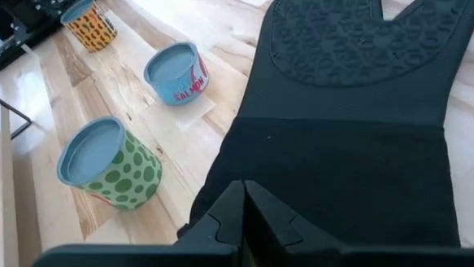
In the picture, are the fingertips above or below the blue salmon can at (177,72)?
Below.
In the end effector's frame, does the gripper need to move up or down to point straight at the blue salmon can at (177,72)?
Up.
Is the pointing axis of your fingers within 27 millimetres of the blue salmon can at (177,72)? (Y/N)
N.
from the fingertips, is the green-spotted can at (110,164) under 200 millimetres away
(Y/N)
Y.
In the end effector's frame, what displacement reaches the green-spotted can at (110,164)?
Left 91 millimetres, down 24 millimetres, forward 83 millimetres.
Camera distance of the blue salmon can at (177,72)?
Approx. 285 millimetres.
